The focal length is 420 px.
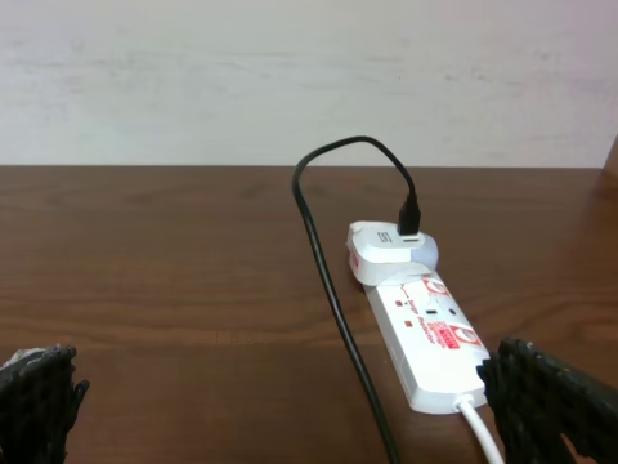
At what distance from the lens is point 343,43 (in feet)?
1.798

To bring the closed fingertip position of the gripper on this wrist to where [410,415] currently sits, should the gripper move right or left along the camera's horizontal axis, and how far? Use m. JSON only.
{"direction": "right", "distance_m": 0.074}

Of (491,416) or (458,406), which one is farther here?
(458,406)

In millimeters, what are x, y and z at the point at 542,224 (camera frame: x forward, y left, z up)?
(525, -279, 9)

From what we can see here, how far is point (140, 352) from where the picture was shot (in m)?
0.300

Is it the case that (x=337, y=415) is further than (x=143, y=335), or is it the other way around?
(x=143, y=335)

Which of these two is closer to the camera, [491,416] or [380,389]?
[491,416]

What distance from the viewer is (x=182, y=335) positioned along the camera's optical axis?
0.318 m

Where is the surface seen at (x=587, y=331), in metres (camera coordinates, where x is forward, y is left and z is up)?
(0.369, -0.232, -0.083)

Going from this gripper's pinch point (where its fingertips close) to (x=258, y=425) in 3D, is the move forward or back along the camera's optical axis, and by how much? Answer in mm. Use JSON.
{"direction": "forward", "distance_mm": 165}

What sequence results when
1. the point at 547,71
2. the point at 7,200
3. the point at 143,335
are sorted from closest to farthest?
the point at 143,335
the point at 7,200
the point at 547,71

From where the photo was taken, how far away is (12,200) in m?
0.476

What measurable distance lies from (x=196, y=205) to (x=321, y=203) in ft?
0.499

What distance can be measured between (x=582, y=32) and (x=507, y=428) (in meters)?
0.669

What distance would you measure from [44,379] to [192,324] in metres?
0.256

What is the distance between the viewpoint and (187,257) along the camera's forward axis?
40.6 centimetres

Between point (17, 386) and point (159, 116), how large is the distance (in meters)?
0.544

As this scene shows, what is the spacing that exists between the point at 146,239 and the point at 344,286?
0.695 ft

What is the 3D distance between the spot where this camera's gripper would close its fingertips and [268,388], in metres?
0.203

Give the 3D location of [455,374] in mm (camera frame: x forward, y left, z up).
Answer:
(283, -95, -93)

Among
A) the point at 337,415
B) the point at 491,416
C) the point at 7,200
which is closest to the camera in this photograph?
the point at 491,416

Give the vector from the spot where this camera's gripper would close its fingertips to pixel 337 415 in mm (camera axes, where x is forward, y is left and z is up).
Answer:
(177, -27, -84)

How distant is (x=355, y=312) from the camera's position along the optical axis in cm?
35.4

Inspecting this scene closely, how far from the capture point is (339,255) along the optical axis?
42.2 centimetres

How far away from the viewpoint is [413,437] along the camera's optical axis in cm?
26.3

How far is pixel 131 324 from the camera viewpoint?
1.061ft

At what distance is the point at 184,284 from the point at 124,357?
0.090 m
